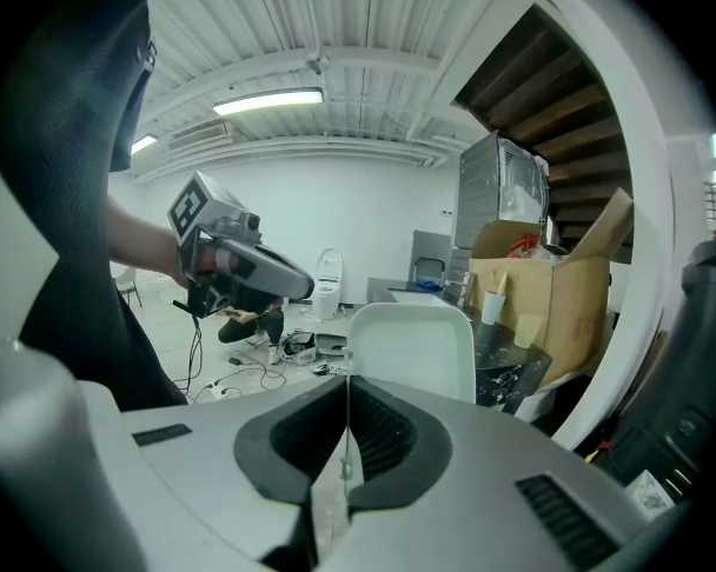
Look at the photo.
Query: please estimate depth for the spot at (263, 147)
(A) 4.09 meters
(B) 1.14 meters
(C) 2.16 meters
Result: (C)
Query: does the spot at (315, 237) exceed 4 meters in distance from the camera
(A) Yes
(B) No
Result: (B)
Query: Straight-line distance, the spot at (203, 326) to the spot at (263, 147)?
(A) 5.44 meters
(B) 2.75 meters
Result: (B)
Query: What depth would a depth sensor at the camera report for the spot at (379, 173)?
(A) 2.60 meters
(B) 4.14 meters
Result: (A)
